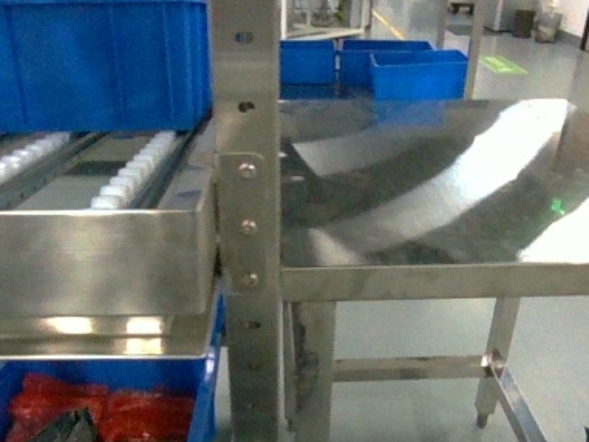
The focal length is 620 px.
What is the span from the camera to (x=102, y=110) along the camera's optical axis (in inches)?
32.12

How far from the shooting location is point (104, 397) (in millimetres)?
962

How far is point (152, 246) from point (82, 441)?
28.3 centimetres

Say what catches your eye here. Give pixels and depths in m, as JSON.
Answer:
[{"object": "steel table", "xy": [518, 197], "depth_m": 0.744}]

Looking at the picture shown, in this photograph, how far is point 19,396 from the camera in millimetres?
946

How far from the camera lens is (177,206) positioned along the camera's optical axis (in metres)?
0.37

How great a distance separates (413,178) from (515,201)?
12.9cm

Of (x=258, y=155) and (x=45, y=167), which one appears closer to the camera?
(x=258, y=155)

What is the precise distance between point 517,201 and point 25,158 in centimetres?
55.5

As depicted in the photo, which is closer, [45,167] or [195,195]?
[195,195]

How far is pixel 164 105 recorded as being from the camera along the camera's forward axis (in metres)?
0.81

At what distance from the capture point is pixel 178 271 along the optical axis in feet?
1.23

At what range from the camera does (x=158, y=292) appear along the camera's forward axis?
1.235 ft

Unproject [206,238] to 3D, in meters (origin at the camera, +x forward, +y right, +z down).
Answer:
(0.409, -0.058, 0.012)

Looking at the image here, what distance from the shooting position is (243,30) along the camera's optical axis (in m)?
0.45

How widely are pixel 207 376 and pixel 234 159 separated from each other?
52.2cm

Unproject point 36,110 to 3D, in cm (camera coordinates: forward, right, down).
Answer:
(81.8, -33.7, -14.3)
